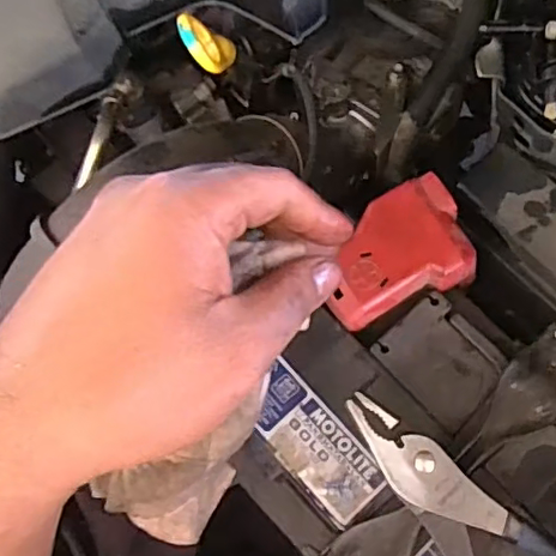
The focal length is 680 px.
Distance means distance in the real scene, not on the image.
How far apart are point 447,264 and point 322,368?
3.59 inches

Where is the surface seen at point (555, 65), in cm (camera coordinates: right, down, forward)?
(15.4, -11.7, 35.9)

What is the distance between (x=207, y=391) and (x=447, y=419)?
18.8 centimetres

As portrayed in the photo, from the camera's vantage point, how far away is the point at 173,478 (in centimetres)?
26.1

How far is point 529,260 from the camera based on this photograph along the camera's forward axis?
0.395 metres

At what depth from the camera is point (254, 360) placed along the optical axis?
22.0 cm

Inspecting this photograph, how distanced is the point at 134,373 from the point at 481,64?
304mm

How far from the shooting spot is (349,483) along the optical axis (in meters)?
0.357

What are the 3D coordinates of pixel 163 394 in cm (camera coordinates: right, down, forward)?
(-3.2, 3.5, 20.5)

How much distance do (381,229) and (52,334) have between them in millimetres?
209

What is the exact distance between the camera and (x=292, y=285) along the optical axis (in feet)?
0.785

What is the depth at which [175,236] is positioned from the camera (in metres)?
0.214

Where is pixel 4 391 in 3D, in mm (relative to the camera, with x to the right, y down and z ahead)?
(-74, 32, 203)

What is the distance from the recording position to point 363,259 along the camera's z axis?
0.372m

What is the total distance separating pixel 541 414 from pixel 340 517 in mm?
121

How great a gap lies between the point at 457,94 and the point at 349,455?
0.980 ft

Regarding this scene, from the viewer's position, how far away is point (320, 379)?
1.239ft

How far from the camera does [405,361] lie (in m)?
0.370
